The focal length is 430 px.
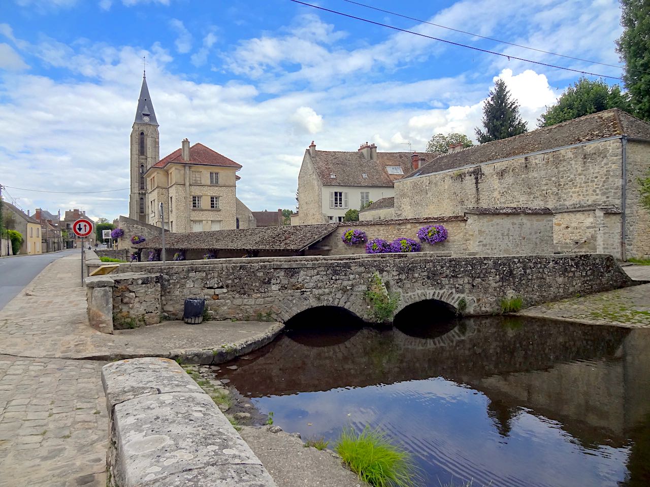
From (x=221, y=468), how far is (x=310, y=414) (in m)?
4.57

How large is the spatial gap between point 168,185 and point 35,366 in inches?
1333

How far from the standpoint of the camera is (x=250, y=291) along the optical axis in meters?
9.91

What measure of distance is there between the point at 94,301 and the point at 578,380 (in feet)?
27.9

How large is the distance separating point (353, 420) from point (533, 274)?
9.79 m

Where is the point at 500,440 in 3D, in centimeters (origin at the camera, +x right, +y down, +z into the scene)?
(215, 241, 527)

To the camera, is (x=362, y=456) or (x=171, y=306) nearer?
(x=362, y=456)

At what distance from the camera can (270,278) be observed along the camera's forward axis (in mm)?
10062

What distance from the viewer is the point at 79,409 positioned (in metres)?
4.41

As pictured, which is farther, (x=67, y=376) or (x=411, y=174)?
(x=411, y=174)

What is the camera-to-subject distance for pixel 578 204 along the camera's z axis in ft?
56.7

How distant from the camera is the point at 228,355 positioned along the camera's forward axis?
757 centimetres

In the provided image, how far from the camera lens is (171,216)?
35969mm

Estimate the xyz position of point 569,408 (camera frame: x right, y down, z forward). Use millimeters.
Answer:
(3581, 2413, 6309)

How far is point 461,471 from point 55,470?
3753 millimetres

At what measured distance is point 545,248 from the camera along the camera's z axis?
15305 millimetres

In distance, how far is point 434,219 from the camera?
48.4 feet

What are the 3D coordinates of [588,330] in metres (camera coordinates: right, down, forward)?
(6.84, 2.26, 11.16)

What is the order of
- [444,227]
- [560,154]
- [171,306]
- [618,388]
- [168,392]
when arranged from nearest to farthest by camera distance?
[168,392] → [618,388] → [171,306] → [444,227] → [560,154]

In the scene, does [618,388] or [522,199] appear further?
[522,199]

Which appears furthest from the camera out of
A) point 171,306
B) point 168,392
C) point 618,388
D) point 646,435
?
point 171,306

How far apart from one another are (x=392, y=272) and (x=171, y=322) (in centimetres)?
557

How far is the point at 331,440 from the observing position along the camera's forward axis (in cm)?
505
